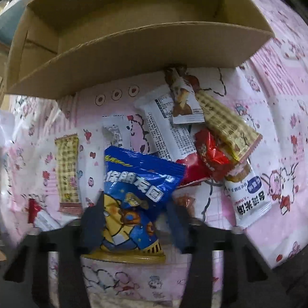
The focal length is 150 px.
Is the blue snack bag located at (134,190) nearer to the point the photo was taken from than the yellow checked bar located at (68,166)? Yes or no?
Yes
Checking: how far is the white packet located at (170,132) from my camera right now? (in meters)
About 0.132 meters from the camera.
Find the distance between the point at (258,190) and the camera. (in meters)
0.106 meters, roughly.
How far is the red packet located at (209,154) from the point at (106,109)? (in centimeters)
About 12.6 centimeters apart.
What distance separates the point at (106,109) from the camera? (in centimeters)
Roughly 16.4 centimeters from the viewpoint.
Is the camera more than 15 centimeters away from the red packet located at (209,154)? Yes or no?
No
